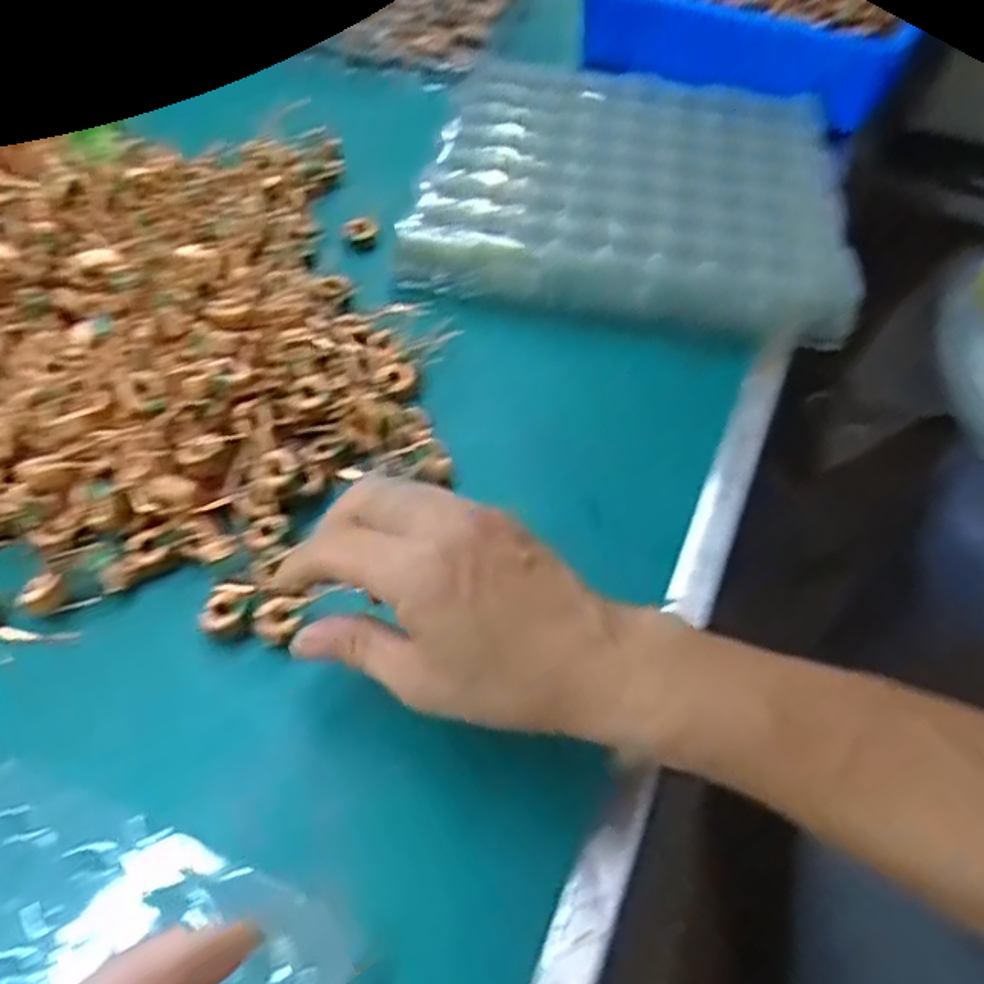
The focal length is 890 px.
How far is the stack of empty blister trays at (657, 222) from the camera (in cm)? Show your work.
Edge pixels: (395, 228), (864, 293)
Real span ~ 33.9 cm
Span in the image = sqrt((864 - 395)**2 + (293 - 228)**2) = 473 px
Distance from the camera = focal length * real span / span in the image = 890 * 33.9 / 473 = 63.8 cm
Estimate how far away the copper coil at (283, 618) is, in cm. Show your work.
Edge pixels: (252, 620), (304, 620)
Real span ~ 2.3 cm
Span in the image = 304 - 252 = 52 px
Distance from the camera = focal length * real span / span in the image = 890 * 2.3 / 52 = 39.4 cm
